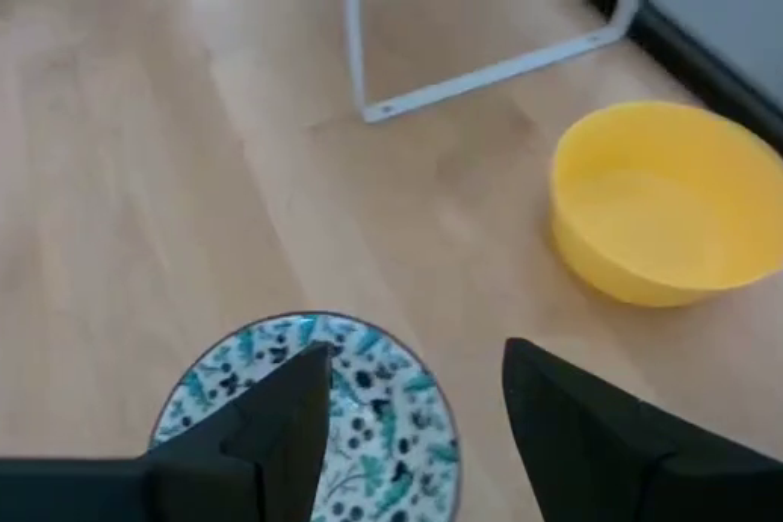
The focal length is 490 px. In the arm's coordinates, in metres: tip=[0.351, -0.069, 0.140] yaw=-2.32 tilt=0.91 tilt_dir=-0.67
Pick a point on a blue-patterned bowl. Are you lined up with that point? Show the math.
Blue-patterned bowl: at (386, 501)
Where the gripper would land if lowered vertically: (415, 461)
Offset right in the image: about -0.013 m
Offset up in the image: about -0.014 m
Image right, in the arm's axes = (cos(yaw), sin(yaw)) = (cos(-2.32), sin(-2.32)) = (-0.681, -0.732)
Image up, in the arm's axes = (-sin(yaw), cos(yaw)) = (0.732, -0.681)
Move = offset right * image right + offset up * image up = -0.013 * (-0.681, -0.732) + (-0.014) * (0.732, -0.681) = (-0.001, 0.019) m
Target = tip + move = (0.351, -0.069) + (-0.001, 0.019) = (0.350, -0.050) m
Length of the move = sqrt((-0.001)^2 + 0.019^2) = 0.019 m
Lined up (within 0.02 m)? 0.019 < 0.02, so yes
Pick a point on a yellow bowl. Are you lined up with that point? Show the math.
Yellow bowl: at (682, 211)
Where the gripper would land if lowered vertically: (415, 461)
Offset right in the image: about 0.163 m
Offset up in the image: about 0.143 m
Image right, in the arm's axes = (cos(yaw), sin(yaw)) = (cos(-2.32), sin(-2.32)) = (-0.681, -0.732)
Image up, in the arm's axes = (-sin(yaw), cos(yaw)) = (0.732, -0.681)
Move = offset right * image right + offset up * image up = 0.163 * (-0.681, -0.732) + 0.143 * (0.732, -0.681) = (-0.006, -0.217) m
Target = tip + move = (0.351, -0.069) + (-0.006, -0.217) = (0.345, -0.286) m
Length of the move = sqrt((-0.006)^2 + (-0.217)^2) = 0.217 m
Lined up (within 0.02 m)? 0.217 >= 0.02, so no
